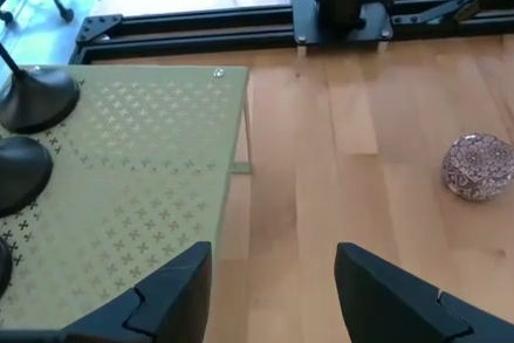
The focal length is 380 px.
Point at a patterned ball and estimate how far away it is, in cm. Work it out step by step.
Location: (482, 159)
Edges: (461, 196), (499, 139)
Size in the image = √((499 − 461)² + (196 − 139)²) = 69 px
Real size ≈ 6.5 cm
Depth = focal length × real size / size in the image = 380 × 6.5 / 69 = 35.8 cm
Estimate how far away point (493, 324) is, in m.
0.061
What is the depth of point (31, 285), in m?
0.227
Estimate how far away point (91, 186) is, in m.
0.262
